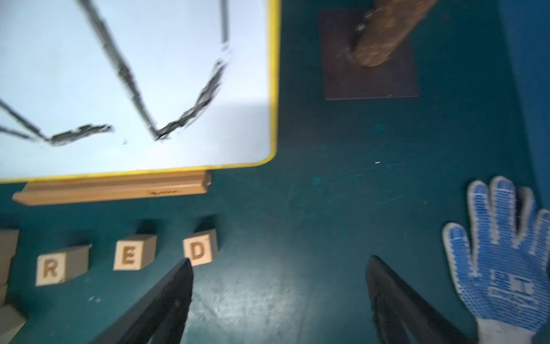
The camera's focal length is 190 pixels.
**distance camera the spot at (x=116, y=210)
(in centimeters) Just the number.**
26

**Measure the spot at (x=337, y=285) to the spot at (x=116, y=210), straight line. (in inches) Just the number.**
12

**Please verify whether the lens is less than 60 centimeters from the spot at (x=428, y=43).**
Yes

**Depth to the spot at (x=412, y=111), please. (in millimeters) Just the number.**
296

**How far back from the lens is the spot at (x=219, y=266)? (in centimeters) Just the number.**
26

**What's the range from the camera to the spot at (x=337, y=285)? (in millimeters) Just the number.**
257

